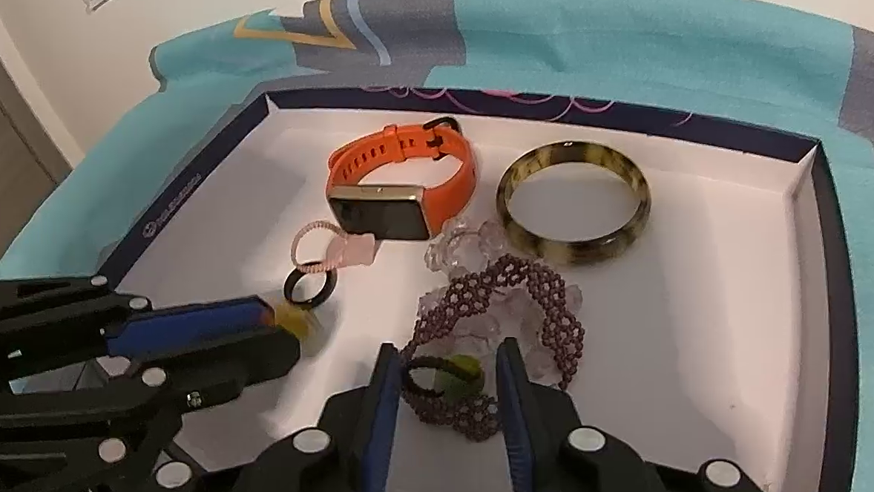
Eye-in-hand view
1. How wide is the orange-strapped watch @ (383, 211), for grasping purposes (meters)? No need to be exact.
Best guess: 0.06 meters.
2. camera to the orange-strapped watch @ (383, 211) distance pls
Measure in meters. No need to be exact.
Around 0.18 meters.
